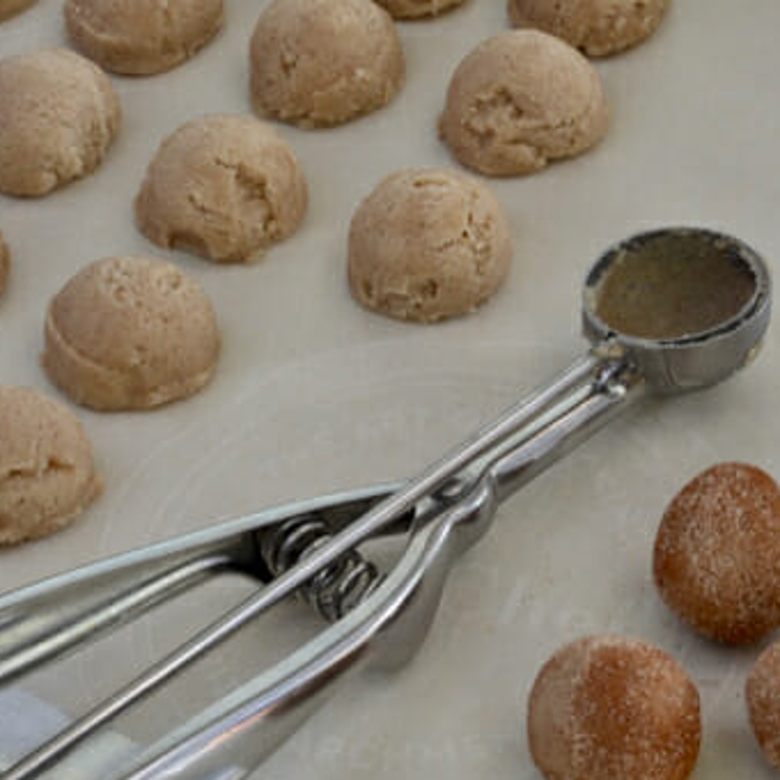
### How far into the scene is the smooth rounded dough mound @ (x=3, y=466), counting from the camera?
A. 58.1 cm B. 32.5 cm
A

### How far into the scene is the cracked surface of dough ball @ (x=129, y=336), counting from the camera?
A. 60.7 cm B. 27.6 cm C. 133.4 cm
A

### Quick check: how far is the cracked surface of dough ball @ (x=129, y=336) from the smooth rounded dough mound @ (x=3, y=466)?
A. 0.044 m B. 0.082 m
A

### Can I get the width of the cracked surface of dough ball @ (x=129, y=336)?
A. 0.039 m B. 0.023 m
A

